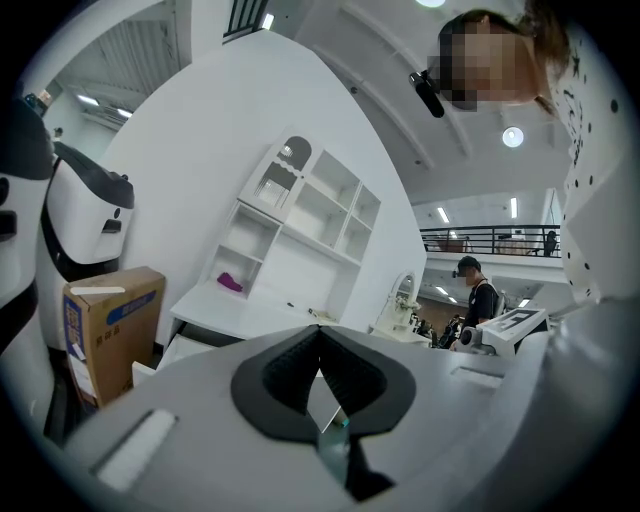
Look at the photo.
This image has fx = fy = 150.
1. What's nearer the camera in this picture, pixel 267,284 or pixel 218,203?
pixel 218,203
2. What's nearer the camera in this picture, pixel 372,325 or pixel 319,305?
pixel 319,305
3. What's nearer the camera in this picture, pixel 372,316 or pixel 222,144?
pixel 222,144
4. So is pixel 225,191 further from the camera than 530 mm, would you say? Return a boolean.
true
